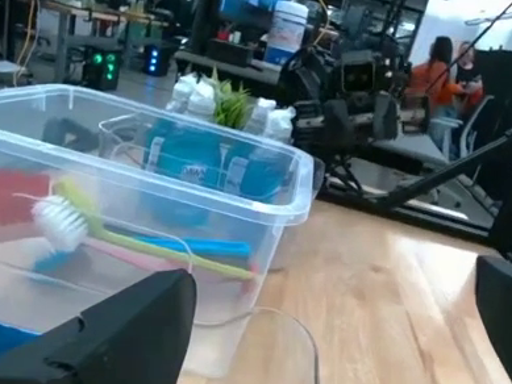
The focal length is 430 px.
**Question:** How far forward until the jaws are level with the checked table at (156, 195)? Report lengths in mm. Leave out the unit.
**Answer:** Checked table not found

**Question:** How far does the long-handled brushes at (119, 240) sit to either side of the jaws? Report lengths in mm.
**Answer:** left 122

